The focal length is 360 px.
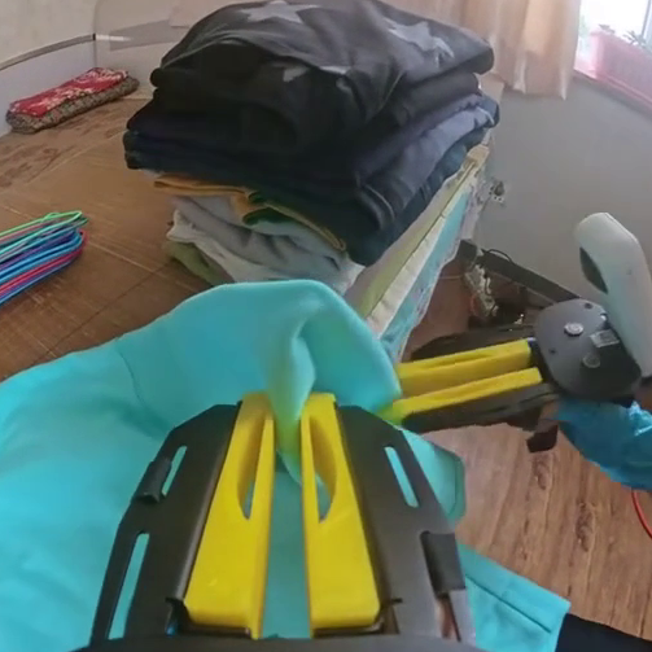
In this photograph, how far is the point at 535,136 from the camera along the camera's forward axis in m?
1.35

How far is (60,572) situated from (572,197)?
2027mm

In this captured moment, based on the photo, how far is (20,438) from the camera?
320 mm

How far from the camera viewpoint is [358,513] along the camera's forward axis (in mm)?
74

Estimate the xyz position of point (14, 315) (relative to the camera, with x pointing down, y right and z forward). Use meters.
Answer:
(-0.042, -0.540, 0.499)

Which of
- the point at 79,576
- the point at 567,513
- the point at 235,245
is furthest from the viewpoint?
the point at 567,513

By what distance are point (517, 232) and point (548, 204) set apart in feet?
0.70

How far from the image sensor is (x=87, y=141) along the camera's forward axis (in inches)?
46.86

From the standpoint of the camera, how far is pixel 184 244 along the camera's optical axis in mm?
582

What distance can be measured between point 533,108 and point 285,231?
149.6cm

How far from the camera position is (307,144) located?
11.20 inches

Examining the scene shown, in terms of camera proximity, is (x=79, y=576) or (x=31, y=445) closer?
(x=79, y=576)

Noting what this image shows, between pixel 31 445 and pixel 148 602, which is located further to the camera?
pixel 31 445

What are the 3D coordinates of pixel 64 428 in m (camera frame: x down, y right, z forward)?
(0.107, -0.300, 0.339)

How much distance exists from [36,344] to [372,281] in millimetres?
532

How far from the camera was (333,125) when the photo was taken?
0.28 metres

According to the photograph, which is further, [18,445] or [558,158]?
[558,158]

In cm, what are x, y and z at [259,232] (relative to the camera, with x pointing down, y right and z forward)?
(-12.2, -8.3, 46.2)

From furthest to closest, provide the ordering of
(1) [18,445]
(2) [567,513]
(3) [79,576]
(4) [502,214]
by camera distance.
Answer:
(4) [502,214]
(2) [567,513]
(1) [18,445]
(3) [79,576]

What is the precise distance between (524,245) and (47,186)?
200.6 centimetres

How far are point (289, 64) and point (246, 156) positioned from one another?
101mm

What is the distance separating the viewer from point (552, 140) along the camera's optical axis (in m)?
1.33

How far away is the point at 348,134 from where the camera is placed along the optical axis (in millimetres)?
292
